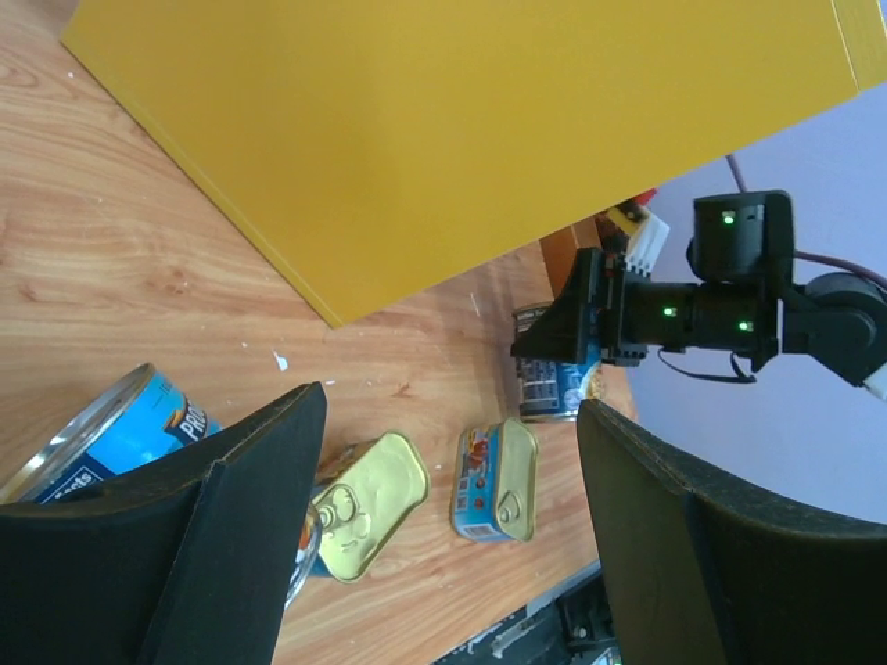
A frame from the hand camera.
Q1. If the gripper picked up the blue can at (143, 419), would it bring it closer to the camera or farther from the camera to place it at the labelled tin at (377, 481)?
A1. farther

Q2. Which side is the blue can at (143, 419) on compared to the labelled tin at (377, 481) in the image, right or left?
A2. left

